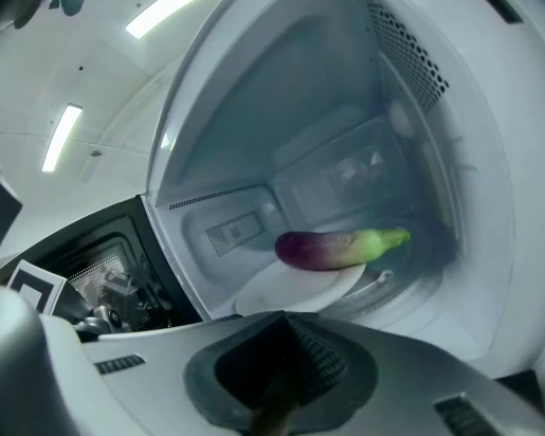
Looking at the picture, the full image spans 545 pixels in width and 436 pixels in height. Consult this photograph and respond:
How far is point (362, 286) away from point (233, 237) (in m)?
0.24

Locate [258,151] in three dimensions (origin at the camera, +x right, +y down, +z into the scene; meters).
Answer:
(-0.019, -0.091, 0.213)

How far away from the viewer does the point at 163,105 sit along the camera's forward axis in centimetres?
9.9

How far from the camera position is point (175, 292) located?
19.6 centimetres

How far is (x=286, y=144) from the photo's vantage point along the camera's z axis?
9.25 inches

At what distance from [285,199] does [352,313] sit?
0.31 metres

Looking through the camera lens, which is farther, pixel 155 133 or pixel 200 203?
pixel 200 203

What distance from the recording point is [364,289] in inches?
4.41

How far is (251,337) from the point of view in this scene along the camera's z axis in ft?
0.23

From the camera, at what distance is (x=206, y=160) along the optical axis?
162 mm

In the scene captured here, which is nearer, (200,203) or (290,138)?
(290,138)

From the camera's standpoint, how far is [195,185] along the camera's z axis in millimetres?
211

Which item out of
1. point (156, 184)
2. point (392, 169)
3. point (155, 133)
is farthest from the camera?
point (392, 169)

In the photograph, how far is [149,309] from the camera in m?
0.18

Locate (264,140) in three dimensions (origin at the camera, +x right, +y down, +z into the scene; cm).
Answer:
(-1.1, -9.4, 18.6)

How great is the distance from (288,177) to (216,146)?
23.1 centimetres

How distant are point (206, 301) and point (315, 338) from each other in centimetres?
18.9

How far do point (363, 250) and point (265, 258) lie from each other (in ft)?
0.71

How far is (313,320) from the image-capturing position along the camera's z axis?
0.284 ft

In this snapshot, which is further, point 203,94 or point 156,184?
point 156,184

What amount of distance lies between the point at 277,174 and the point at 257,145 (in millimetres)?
170

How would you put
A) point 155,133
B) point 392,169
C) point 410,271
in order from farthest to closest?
point 392,169 > point 155,133 > point 410,271

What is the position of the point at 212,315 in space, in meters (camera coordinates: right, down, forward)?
(-0.090, 0.140, 0.201)
